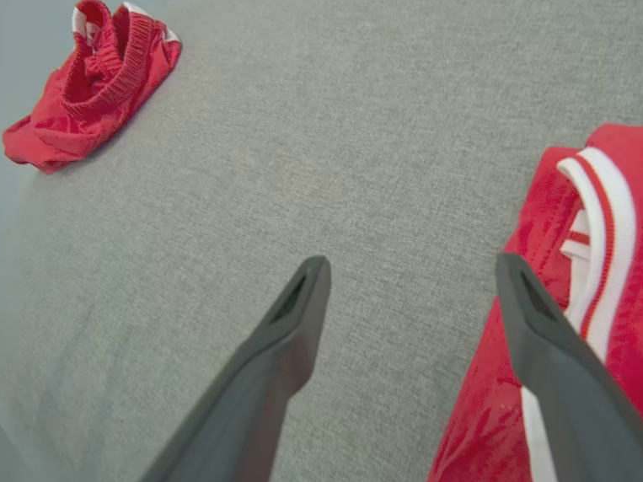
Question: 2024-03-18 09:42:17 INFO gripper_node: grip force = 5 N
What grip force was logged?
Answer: The logged grip force was 5 N.

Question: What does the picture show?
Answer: A gripper's two dark fingers reach over a grey surface with red and white fabric items lying on it.

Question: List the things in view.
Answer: Gripper fingers, red and white garments, grey surface

Question: With the point at (402,53) as zero, what's the depth of the point at pixel (93,83)? A rough figure will do.
Answer: Estimated 6 inches.

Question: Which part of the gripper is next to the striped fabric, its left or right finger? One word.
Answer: Right

